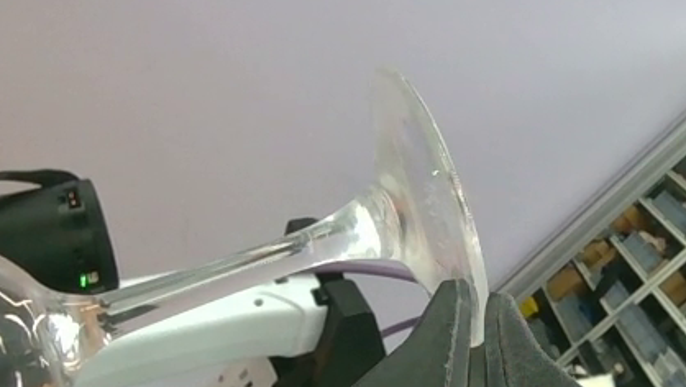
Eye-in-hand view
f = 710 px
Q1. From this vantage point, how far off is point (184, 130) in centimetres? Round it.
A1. 79

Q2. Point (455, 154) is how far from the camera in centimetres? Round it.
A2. 80

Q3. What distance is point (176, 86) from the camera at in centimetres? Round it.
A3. 78

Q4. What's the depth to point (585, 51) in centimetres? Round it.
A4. 75

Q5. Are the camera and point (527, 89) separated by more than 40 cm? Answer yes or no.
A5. yes

